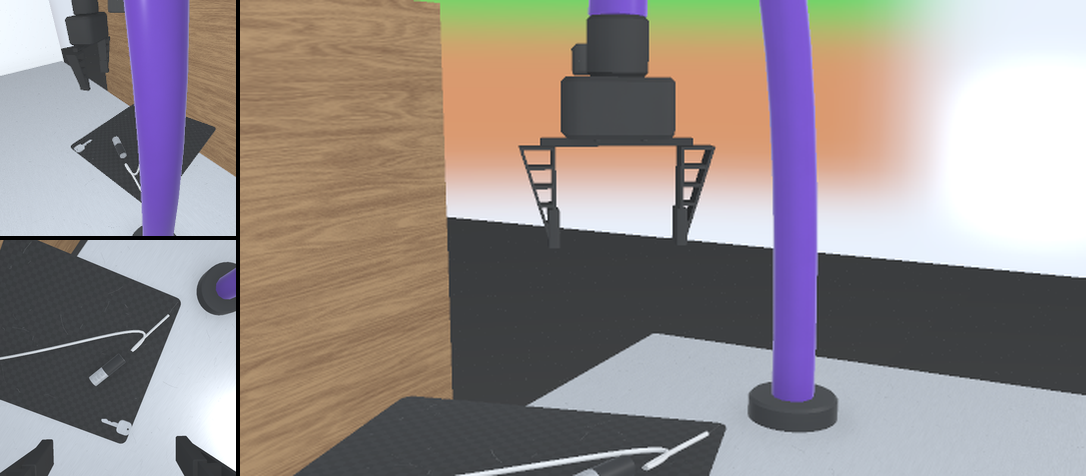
Find the distance between the key at column 120, row 426 and the camera. Roughly is fine.
Approximately 34 centimetres.
Compute the depth of point column 155, row 265 in camera coordinates. Roughly is fine.
Approximately 33 centimetres.
What is the depth value of the battery at column 107, row 370? Roughly is fine.
Approximately 31 centimetres.
How far are the battery at column 107, row 370 and the key at column 120, row 426 from each other? Roughly is fine.
Approximately 11 centimetres.
Depth reading at point column 186, row 407? Roughly is fine.
Approximately 35 centimetres.
How far off is point column 131, row 285 from point column 28, row 363? Roughly is fine.
Approximately 24 centimetres.
Report the point-to-point distance between point column 36, row 420 and point column 11, row 314. Roughly is fine.
Approximately 20 centimetres.
